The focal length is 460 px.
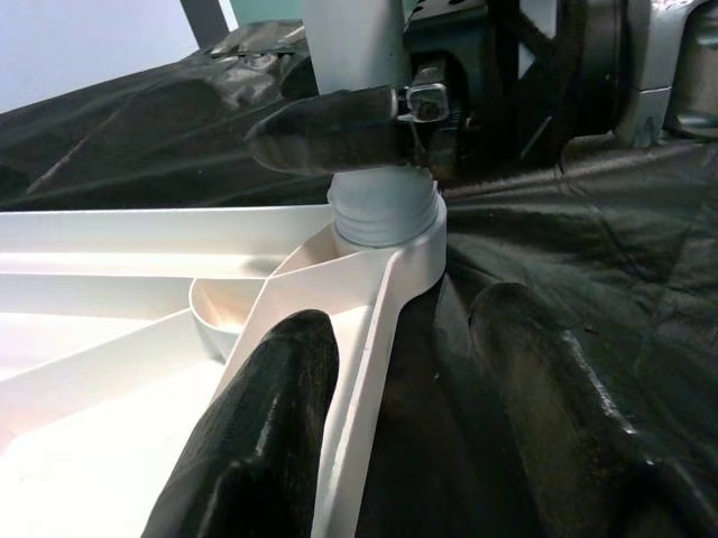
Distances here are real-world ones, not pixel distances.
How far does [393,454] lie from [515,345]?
90mm

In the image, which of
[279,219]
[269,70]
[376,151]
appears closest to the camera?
[376,151]

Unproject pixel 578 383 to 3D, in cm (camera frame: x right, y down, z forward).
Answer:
(3.0, 1.6, 6.4)

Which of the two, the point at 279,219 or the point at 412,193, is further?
the point at 279,219

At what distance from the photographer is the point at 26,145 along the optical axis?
37.5 centimetres

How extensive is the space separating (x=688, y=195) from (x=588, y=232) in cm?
5.7

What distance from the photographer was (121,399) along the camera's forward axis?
18.7 cm

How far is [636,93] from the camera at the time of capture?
0.409 ft

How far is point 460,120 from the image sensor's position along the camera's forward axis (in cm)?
13.4

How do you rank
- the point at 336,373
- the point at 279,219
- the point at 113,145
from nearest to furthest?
the point at 336,373 < the point at 279,219 < the point at 113,145

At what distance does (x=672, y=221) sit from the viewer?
220mm

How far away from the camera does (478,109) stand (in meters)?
0.13

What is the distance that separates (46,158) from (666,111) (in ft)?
1.34

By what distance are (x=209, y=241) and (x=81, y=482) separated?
0.12 m

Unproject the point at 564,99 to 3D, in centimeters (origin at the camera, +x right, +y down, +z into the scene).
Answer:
(5.8, -4.9, 12.9)

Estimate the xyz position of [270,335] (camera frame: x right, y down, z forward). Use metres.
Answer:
(-0.016, 0.012, 0.085)

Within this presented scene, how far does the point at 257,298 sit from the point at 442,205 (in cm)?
8.7

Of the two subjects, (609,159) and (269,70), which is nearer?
(609,159)

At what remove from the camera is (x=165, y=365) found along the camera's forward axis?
19.0cm

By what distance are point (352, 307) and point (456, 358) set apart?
1.80 inches

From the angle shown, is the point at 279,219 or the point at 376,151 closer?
the point at 376,151

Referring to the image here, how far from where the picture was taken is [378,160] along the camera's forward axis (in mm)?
141

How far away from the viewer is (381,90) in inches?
5.28
